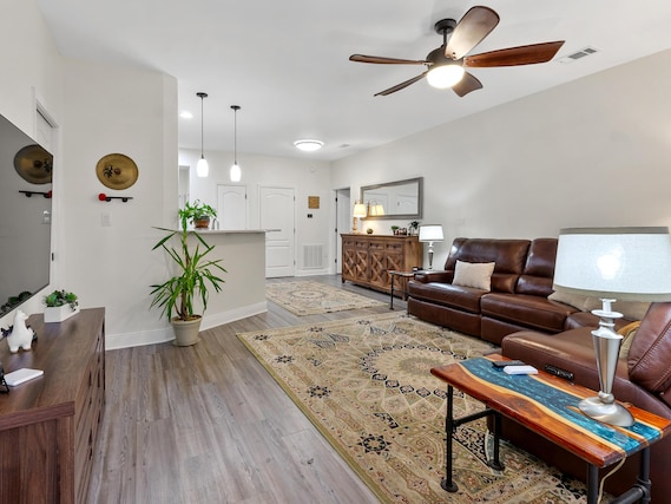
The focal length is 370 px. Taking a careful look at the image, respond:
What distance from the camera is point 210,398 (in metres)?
2.54

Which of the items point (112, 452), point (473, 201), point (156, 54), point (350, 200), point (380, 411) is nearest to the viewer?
point (112, 452)

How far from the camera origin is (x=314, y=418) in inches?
88.6

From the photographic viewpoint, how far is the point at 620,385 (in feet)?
4.76

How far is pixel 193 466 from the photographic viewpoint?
184 cm

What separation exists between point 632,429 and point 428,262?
454cm

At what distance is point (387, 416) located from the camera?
226cm

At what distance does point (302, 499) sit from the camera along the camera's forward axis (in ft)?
5.27

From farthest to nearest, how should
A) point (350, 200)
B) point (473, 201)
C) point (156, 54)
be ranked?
1. point (350, 200)
2. point (473, 201)
3. point (156, 54)

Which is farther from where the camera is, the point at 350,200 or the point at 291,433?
the point at 350,200

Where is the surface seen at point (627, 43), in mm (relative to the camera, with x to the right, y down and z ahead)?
(2427, -1730, 2961)

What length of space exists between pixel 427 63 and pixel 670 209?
8.26 ft

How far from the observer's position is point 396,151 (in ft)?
21.2

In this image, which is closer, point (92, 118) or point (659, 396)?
point (659, 396)

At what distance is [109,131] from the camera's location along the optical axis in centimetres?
351

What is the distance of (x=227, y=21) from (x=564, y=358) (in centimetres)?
309

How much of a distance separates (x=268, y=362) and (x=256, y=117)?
349cm

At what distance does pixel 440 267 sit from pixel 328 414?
3757 millimetres

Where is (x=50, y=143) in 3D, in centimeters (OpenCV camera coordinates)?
(-239, -91, 319)

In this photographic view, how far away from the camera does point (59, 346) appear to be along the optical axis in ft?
5.49

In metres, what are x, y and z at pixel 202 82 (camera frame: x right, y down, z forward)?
(-1.38, -1.77, 3.89)

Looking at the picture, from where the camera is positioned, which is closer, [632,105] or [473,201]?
[632,105]

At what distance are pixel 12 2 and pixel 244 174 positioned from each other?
565 centimetres
